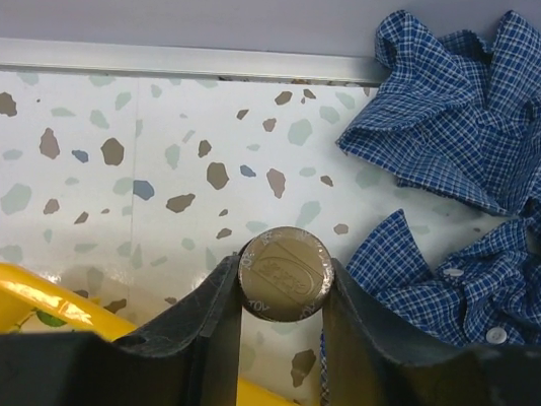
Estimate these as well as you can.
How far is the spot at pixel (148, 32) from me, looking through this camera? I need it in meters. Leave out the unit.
0.292
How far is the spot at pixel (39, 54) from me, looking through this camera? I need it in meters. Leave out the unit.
0.289
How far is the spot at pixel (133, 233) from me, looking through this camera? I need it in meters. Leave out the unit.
0.261
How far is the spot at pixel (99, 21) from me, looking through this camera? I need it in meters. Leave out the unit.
0.283
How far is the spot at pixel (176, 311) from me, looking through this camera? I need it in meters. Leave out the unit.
0.094
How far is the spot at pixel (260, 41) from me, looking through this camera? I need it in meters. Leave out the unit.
0.306
